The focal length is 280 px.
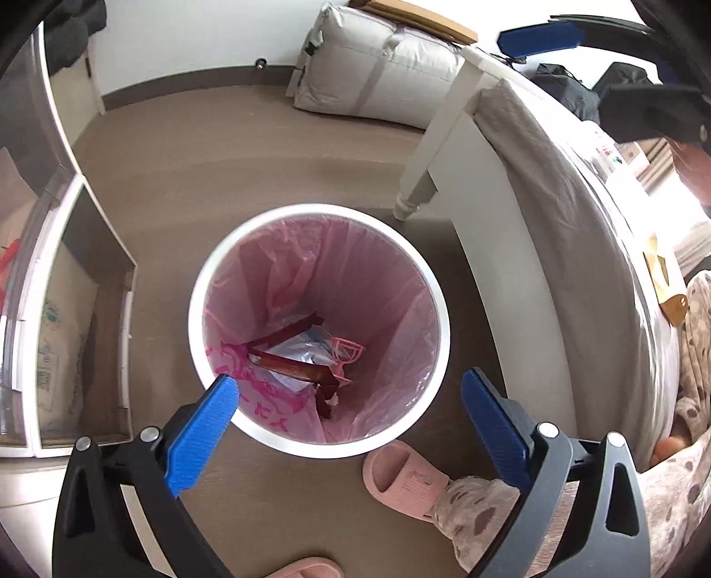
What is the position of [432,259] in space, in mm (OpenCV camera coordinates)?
(195, -77, 687)

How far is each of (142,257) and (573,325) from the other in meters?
0.774

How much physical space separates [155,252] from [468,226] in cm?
64.4

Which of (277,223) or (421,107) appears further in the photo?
(421,107)

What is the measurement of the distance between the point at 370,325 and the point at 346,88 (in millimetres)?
756

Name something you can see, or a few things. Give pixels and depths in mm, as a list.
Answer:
- pink slipper [405, 475]: 400 mm
- pink plastic bag [406, 335]: 308 mm
- grey cover [549, 222]: 264 mm
- dark red paper bag [292, 366]: 381 mm

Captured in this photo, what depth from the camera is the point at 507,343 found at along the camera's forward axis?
0.362 m

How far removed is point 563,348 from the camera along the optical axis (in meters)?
0.253

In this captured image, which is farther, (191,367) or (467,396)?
(191,367)

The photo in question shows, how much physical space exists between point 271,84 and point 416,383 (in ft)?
3.946

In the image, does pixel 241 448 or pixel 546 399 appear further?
pixel 241 448

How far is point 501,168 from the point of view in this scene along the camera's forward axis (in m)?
0.331

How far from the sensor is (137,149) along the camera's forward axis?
1.956 ft

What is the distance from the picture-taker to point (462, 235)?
45.2 cm

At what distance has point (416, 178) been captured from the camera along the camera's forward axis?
567 millimetres

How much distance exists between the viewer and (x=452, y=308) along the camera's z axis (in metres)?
0.643

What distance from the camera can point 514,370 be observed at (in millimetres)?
347

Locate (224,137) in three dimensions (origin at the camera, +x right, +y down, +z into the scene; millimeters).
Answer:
(-401, -472, 694)
